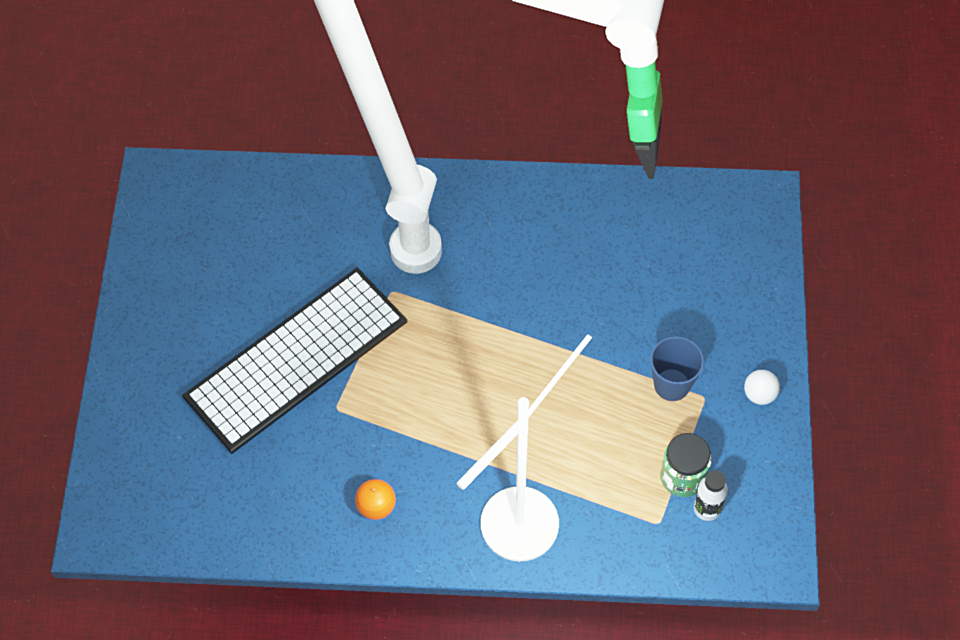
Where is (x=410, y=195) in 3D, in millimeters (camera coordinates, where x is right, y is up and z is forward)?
(-108, 193, 2660)

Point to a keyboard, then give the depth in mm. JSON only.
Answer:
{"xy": [294, 360], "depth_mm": 2746}

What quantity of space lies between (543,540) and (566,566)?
0.052 meters

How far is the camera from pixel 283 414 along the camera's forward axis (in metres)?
2.714

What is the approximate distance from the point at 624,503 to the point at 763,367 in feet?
1.081

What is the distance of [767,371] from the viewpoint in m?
2.696

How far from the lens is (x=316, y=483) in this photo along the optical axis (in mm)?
2664

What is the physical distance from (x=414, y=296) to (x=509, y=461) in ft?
1.094

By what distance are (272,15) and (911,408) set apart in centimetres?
165.4

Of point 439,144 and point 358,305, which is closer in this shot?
point 358,305

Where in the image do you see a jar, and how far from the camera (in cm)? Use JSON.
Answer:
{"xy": [685, 464], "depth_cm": 256.9}

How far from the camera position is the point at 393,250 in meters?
2.821

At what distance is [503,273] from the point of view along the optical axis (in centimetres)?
283.8

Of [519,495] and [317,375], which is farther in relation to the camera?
[317,375]

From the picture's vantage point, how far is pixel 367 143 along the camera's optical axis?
146.17 inches

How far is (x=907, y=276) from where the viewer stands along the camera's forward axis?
3.544 meters

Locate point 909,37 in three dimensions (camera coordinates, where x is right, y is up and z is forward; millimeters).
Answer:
(961, 632, 3834)

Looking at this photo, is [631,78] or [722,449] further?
[722,449]

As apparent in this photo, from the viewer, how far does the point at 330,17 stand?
7.550 feet
